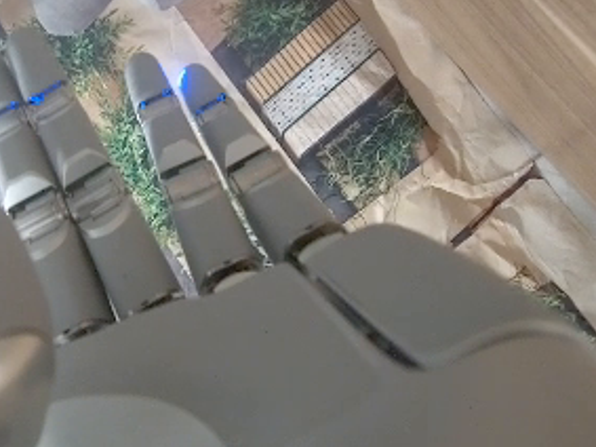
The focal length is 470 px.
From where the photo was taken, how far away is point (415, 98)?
1.664 feet

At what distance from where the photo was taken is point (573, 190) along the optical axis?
53.8 cm

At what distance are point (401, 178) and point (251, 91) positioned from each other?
163 millimetres

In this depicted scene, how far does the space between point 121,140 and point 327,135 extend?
0.690 feet

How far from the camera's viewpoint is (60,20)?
0.438m

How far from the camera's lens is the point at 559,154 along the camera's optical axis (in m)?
0.501

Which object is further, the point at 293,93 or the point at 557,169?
the point at 557,169

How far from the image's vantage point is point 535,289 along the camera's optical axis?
1.771 ft

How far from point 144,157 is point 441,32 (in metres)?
0.296

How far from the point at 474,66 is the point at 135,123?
31.6 cm

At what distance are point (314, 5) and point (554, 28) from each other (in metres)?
0.204

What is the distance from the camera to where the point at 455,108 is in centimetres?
51.8

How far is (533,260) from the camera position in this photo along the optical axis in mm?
541

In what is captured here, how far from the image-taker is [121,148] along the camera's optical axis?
0.472 meters

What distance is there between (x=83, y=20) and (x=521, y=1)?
36.7 cm

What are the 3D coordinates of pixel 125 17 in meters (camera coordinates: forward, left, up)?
(0.441, 0.171, 0.192)

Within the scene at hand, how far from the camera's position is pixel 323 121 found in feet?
1.604

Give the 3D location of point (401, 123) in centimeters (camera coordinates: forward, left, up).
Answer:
(50.2, -9.2, 9.0)

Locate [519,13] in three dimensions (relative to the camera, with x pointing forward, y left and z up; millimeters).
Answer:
(360, -136, 128)
